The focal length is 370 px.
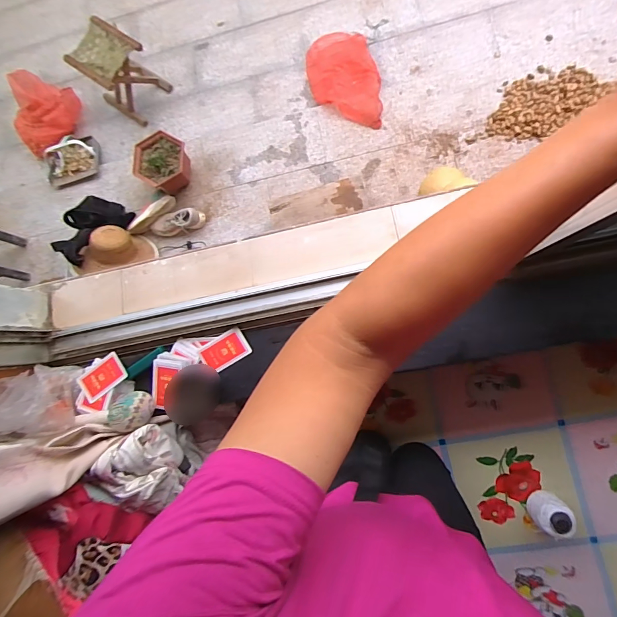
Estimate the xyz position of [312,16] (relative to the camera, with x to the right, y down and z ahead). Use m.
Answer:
(0.016, -1.300, 1.651)

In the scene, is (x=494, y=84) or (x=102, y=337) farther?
(x=494, y=84)

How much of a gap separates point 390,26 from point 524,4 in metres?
0.596

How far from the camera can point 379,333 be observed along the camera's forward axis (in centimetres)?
25.0

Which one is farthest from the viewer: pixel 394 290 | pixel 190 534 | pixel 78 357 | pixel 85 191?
pixel 85 191

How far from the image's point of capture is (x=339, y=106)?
1.603m

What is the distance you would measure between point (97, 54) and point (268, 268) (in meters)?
1.198

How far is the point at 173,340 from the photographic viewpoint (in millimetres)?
645

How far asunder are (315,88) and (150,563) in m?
1.823

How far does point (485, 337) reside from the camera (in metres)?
0.661

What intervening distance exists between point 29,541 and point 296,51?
6.157 ft

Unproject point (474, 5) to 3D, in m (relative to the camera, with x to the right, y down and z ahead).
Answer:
(0.736, -1.339, 1.641)

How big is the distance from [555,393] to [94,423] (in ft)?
3.108

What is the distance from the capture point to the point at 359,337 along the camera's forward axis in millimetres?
254

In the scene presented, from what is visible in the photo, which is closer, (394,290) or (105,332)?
(394,290)

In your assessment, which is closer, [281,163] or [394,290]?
[394,290]

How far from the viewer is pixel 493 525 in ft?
2.751

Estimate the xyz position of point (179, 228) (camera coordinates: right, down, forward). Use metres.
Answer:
(-0.512, -0.315, 1.468)

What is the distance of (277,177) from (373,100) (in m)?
0.533

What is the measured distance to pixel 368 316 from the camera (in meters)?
0.250

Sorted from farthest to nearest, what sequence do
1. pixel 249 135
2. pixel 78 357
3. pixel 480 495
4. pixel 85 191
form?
1. pixel 249 135
2. pixel 85 191
3. pixel 480 495
4. pixel 78 357

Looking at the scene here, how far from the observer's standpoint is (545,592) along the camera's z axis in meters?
0.797

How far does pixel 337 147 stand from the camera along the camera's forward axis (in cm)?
161.3
